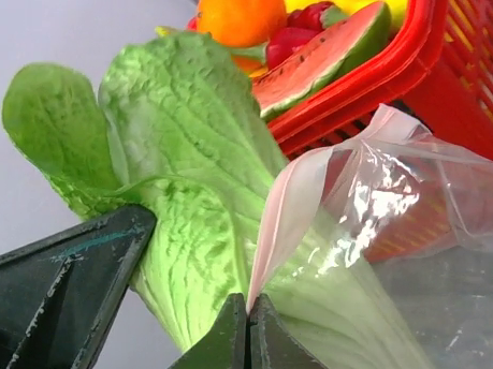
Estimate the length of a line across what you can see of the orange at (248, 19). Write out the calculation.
Actual span ≈ 6.9 cm
Edges: (198, 19), (286, 19)
Span in pixels = 286 − 198 = 88 px
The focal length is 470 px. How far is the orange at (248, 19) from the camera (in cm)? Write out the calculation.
Distance = focal length × actual span / span in pixels = 470 × 6.9 / 88 = 36.9 cm
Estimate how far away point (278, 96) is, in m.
0.31
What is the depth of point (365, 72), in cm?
24.3
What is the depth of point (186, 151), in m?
0.18
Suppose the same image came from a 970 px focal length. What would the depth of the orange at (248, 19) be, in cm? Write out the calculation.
Distance = focal length × actual span / span in pixels = 970 × 6.9 / 88 = 76.1 cm
